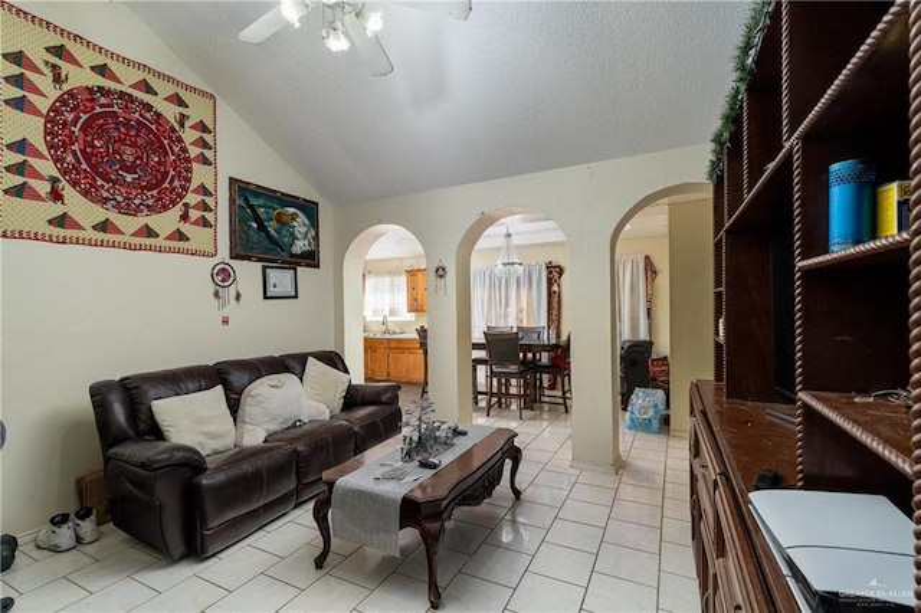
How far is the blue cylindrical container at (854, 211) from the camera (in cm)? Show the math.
Edge pixels: (849, 159), (849, 248)
Actual span ≈ 16.8 cm
Span in the image = 248 - 159 = 89 px
Focal length ≈ 410 px
Distance from the camera = focal length × actual span / span in the image = 410 × 16.8 / 89 = 77.4 cm
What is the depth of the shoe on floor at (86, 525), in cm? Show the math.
Edge pixels: (82, 506), (89, 544)
Actual span ≈ 22.2 cm
Span in the image = √((89 - 82)² + (544 - 506)²) = 39 px
Distance from the camera = focal length × actual span / span in the image = 410 × 22.2 / 39 = 233.4 cm
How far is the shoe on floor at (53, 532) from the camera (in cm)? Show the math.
Edge pixels: (35, 537), (76, 537)
Actual span ≈ 23.0 cm
Span in the image = 76 - 35 = 41 px
Distance from the camera = focal length × actual span / span in the image = 410 × 23.0 / 41 = 230.0 cm
